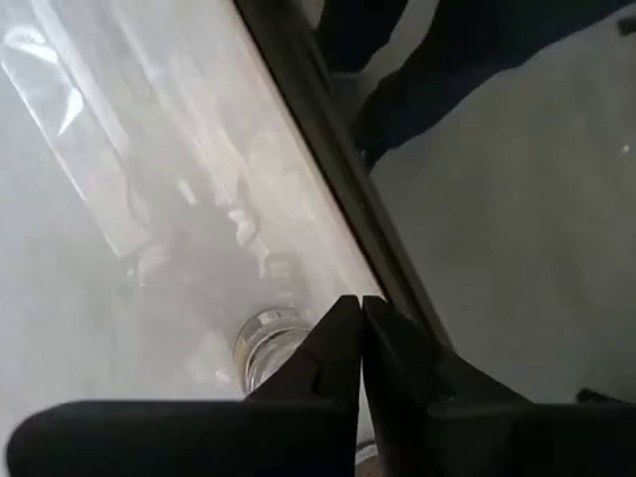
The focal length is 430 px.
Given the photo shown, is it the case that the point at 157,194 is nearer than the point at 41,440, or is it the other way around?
the point at 41,440

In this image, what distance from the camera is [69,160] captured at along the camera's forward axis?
184 mm

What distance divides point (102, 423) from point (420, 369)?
4.7cm

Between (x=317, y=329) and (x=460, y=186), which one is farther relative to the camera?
(x=460, y=186)

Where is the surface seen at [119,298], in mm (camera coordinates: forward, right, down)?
(190, -88, 27)

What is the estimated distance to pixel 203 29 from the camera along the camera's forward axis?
200 mm

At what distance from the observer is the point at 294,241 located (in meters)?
0.213

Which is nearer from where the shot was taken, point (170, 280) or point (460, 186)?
point (170, 280)

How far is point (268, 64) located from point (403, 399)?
185 millimetres

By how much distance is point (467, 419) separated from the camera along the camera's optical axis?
0.047m

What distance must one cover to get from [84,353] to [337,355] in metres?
0.158

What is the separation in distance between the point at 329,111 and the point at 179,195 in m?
0.085

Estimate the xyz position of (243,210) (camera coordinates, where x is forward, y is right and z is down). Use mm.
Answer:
(206, -36, -14)

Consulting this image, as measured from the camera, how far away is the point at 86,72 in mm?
186

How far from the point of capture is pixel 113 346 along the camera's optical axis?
0.190 metres

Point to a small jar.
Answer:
[268,342]

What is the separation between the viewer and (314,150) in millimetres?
216

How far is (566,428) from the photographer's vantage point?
3.4cm
